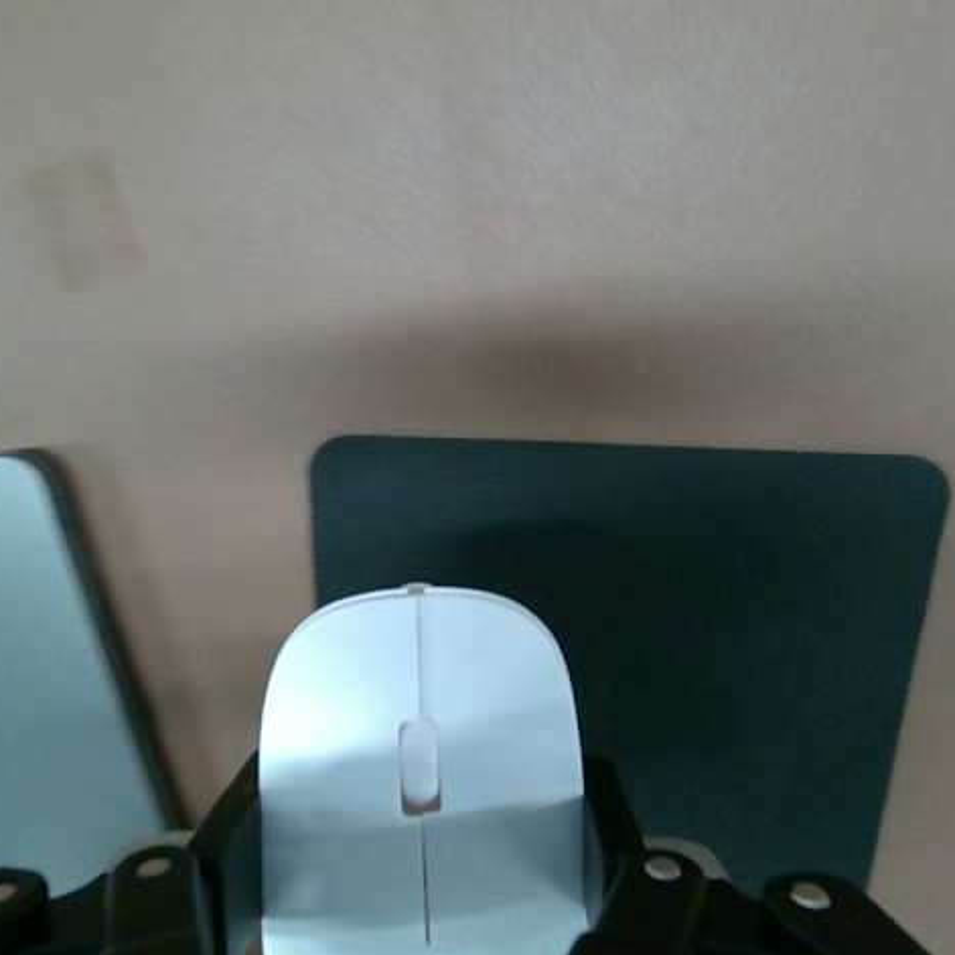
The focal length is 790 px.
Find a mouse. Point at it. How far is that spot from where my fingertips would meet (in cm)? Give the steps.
Where the fingertips would meet: at (429, 792), depth ≈ 16.4 cm
Mouse: at (420, 779), depth ≈ 13.7 cm
Ahead = object depth - fingertip depth = 13.7 - 16.4 = -2.7 cm
Right of the fingertips ≈ 0.0 cm
Down from the fingertips ≈ -1.2 cm
Straight-line distance = √(ahead² + right² + down²) = √((-2.7)² + 0.0² + (-1.2)²) = 3.0 cm
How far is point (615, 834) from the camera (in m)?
0.124
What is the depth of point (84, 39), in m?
0.179
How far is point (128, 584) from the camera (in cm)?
21.9
